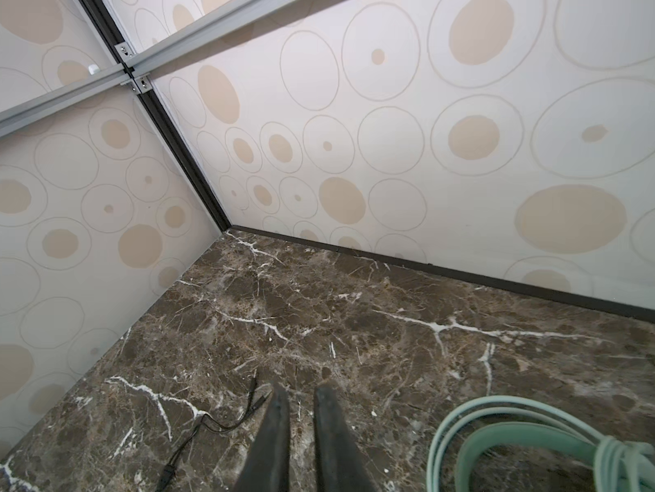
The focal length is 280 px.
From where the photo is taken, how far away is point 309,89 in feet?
1.42

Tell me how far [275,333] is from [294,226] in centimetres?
27.6

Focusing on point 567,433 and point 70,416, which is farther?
point 70,416

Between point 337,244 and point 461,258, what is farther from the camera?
point 337,244

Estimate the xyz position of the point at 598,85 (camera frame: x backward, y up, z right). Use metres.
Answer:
(-0.289, 0.145, 0.260)

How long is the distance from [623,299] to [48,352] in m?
1.00

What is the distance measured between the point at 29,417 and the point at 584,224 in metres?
1.02

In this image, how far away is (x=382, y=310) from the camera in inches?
18.58

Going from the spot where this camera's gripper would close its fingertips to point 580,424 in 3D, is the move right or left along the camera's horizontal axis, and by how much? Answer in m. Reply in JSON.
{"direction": "right", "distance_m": 0.244}

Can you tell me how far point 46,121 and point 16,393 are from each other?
50.8 centimetres

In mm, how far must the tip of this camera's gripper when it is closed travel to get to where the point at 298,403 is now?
346

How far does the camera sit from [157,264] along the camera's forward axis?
2.297ft

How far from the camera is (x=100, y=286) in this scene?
59.5 cm

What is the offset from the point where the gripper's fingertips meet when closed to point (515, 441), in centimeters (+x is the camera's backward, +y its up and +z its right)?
(-20.3, -13.5, 19.7)

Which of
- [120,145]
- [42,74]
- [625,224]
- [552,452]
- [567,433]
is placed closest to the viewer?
[567,433]

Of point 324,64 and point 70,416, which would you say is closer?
point 324,64

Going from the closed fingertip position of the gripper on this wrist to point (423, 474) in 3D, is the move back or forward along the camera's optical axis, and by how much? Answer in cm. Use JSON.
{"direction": "forward", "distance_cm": 22.3}

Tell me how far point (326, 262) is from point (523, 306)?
0.33 metres

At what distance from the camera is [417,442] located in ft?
1.11

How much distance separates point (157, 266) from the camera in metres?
0.70

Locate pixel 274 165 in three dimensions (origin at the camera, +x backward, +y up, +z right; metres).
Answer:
(-0.586, 0.163, -0.116)

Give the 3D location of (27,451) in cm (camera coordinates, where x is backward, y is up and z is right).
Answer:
(-44.8, -34.3, -53.6)

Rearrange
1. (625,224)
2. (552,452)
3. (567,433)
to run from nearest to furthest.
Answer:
(567,433) < (552,452) < (625,224)

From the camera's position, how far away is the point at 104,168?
22.44 inches

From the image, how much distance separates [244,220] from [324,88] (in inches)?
18.22

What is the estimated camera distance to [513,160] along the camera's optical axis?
36.8cm

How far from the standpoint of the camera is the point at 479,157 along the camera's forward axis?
0.38 metres
